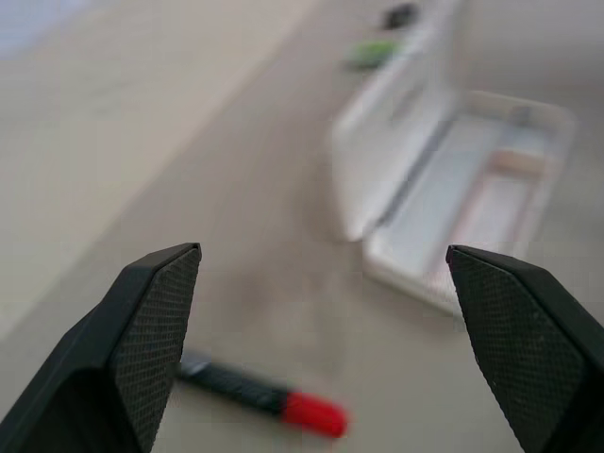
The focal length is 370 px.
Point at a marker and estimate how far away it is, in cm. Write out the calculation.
Location: (305, 411)
Opposite edges: (257, 409), (267, 383)
Apparent size = √((267 - 257)² + (409 - 383)²) = 28 px
Actual size ≈ 1.5 cm
Depth = focal length · actual size / apparent size = 370 · 1.5 / 28 = 19.8 cm
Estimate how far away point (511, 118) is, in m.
0.310
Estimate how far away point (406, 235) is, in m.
0.264
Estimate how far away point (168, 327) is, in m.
0.077
